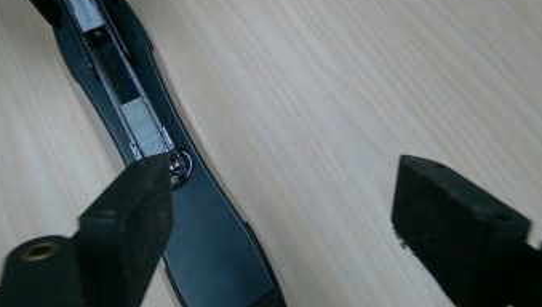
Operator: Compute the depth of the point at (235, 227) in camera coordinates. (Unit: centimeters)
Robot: About 18.3 cm.
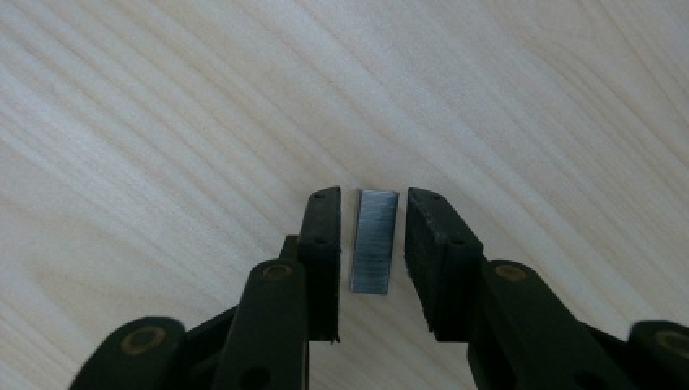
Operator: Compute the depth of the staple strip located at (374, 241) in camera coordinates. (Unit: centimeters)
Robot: About 9.8 cm.
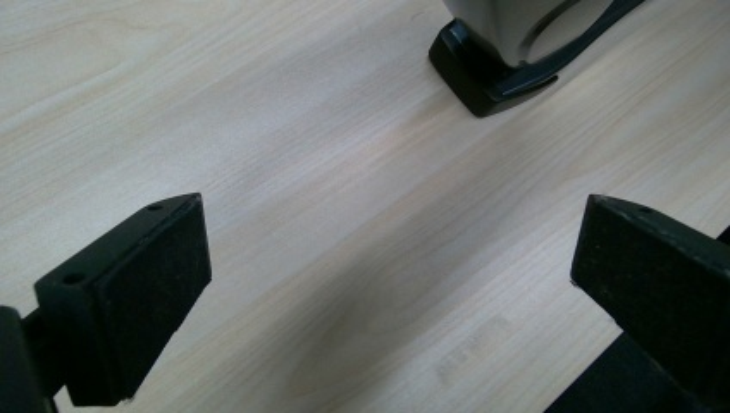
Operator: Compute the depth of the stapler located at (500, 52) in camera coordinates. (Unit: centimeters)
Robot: About 11.6 cm.
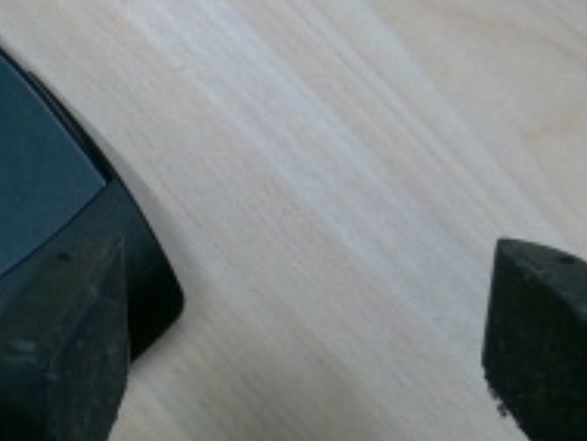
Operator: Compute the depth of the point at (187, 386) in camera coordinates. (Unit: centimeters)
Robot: About 13.3 cm.
